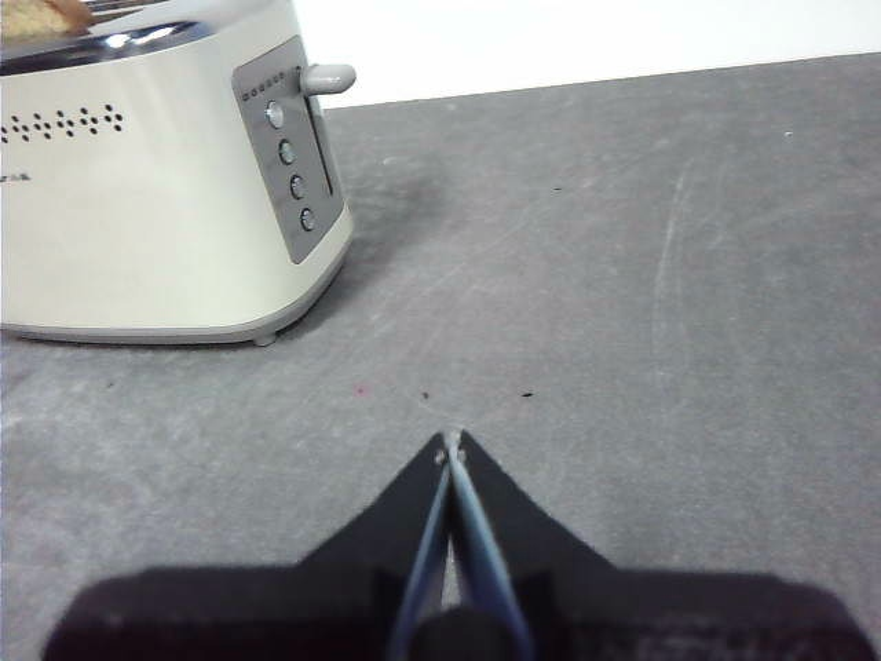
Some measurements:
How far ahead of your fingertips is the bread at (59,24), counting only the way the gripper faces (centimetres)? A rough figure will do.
23 cm
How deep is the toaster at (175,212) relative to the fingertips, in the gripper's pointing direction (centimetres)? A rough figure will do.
21 cm
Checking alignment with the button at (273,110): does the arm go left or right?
Left
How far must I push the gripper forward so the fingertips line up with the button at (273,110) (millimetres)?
249 mm
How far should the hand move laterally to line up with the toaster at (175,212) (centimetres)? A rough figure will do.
Left 14 cm
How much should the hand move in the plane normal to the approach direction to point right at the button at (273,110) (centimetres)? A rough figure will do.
Left 10 cm / up 6 cm
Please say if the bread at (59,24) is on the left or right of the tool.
Left
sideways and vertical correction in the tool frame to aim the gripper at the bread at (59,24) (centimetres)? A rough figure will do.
Left 19 cm / up 10 cm
